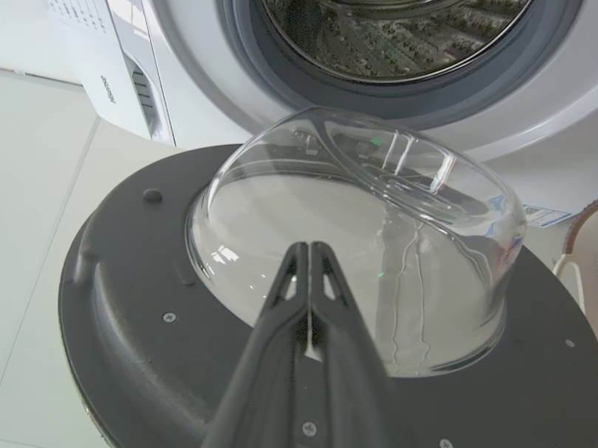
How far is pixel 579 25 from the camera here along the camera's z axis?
1.082 feet

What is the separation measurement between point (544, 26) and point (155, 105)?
18.60 inches

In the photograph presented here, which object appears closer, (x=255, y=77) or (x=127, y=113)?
(x=255, y=77)

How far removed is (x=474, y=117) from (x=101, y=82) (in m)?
0.499

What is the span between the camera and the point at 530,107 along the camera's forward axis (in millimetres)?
430

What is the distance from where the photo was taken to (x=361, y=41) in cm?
69.7

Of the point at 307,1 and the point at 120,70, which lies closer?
the point at 120,70

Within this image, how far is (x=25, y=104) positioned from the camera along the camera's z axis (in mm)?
1041

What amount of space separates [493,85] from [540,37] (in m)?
0.072

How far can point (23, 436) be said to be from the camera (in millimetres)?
797

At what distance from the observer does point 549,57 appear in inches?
14.38

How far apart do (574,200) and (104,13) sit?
70.6cm

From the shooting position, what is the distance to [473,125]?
1.565ft

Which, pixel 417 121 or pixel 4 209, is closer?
pixel 417 121

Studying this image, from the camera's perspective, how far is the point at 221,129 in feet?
1.799

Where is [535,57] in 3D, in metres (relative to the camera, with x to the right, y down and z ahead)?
(0.244, -0.173, 0.370)

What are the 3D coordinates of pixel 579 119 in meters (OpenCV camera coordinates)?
(0.327, -0.122, 0.413)
